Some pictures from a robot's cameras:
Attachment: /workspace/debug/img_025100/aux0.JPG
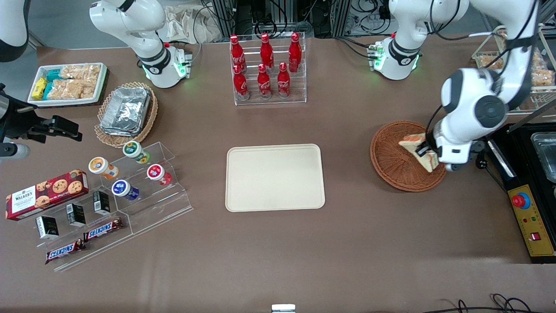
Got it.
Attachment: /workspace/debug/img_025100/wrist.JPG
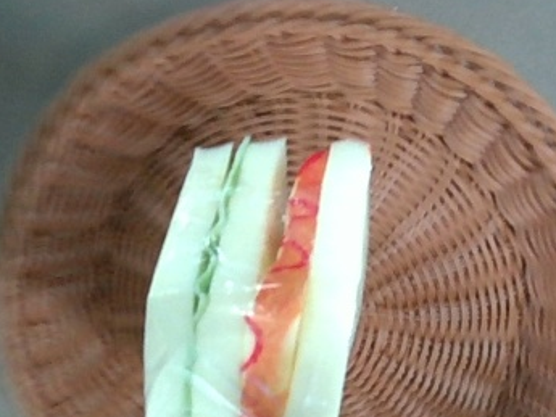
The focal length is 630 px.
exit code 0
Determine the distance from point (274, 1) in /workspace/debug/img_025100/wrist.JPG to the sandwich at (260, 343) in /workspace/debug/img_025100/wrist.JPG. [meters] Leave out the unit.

0.166

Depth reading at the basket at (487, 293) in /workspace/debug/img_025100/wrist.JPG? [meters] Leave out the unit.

0.295

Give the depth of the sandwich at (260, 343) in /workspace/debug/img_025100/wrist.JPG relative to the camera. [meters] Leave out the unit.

0.128

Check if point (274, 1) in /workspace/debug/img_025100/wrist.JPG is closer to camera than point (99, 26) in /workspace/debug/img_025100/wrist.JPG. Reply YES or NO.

YES.

